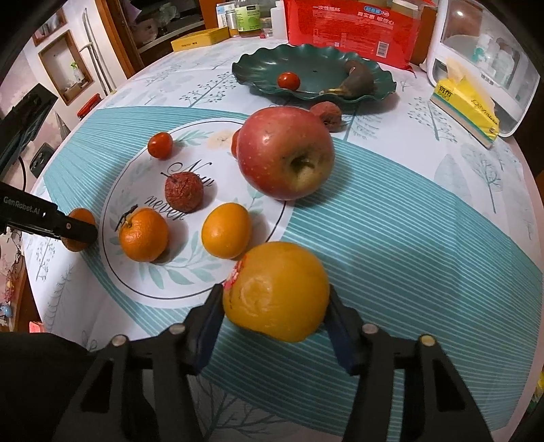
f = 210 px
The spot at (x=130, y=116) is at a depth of 10 inches.
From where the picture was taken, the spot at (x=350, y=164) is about 7 inches away.
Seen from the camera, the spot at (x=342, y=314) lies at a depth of 3 inches.
